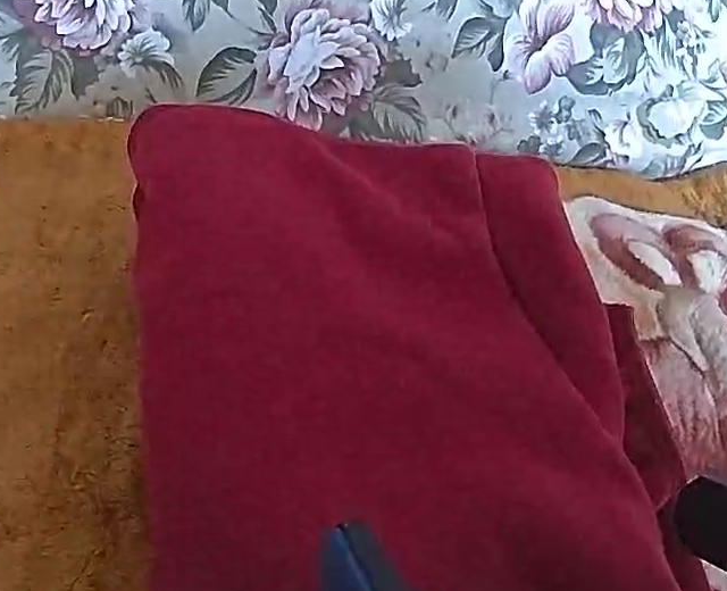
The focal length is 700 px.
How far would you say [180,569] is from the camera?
0.15 metres

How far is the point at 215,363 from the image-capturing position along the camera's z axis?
0.613 ft

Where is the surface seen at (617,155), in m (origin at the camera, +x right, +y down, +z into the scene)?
(0.198, -0.106, 0.503)

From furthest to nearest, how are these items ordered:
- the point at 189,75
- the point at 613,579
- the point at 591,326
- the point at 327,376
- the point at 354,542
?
1. the point at 189,75
2. the point at 591,326
3. the point at 327,376
4. the point at 613,579
5. the point at 354,542

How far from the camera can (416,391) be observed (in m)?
0.20

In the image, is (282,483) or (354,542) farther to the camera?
(282,483)

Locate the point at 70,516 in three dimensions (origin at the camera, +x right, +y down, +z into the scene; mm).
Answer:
(-92, 72, 203)

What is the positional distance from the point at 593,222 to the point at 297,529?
0.34m

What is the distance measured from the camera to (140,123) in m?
0.25

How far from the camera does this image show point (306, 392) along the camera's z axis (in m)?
0.19

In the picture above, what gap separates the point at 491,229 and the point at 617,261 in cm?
17.8

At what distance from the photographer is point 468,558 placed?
165 mm

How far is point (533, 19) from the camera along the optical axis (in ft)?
1.46

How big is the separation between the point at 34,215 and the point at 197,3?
165 millimetres

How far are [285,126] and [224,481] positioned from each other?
14.7 cm

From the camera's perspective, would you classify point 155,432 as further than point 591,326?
No

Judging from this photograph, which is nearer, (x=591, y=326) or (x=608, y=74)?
(x=591, y=326)

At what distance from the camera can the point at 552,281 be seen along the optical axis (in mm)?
241

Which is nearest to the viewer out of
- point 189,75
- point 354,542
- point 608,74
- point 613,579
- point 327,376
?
point 354,542

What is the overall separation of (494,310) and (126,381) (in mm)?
138

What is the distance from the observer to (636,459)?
210 millimetres

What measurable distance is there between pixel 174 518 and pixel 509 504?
3.43 inches

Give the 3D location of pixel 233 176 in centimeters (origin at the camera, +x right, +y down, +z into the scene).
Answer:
(-4.3, -4.1, 23.3)
